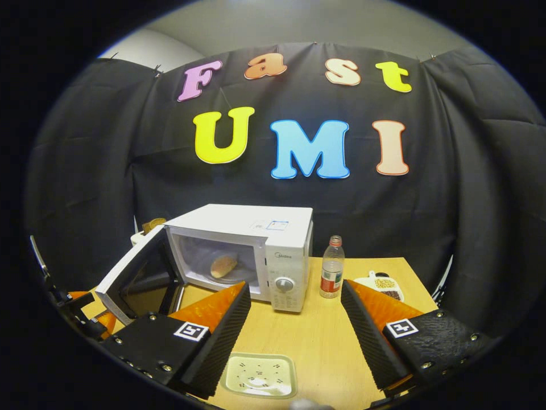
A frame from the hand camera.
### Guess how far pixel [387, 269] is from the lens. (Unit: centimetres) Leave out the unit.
54.3

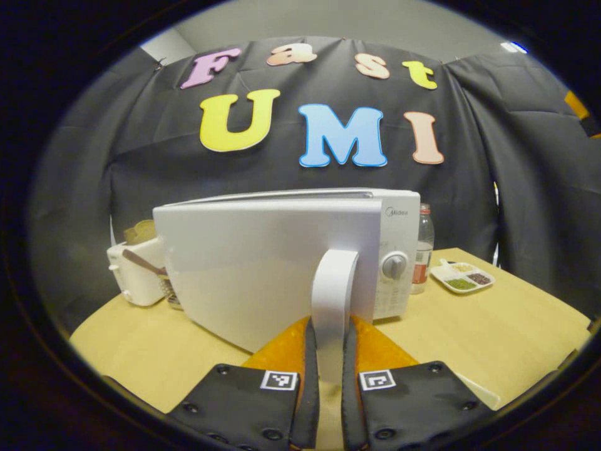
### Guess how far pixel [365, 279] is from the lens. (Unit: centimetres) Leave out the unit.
12.9

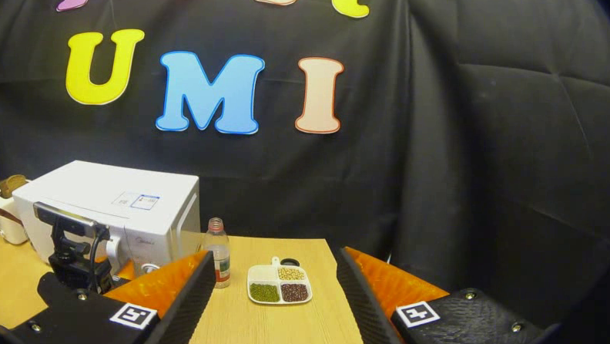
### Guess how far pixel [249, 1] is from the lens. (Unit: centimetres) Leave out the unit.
64.3

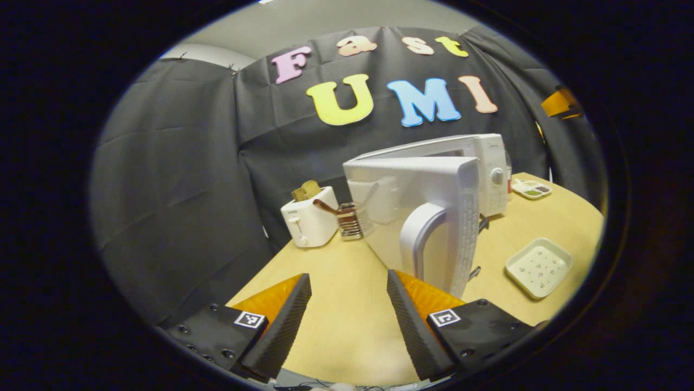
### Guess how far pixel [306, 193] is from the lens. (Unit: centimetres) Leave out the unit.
60.8

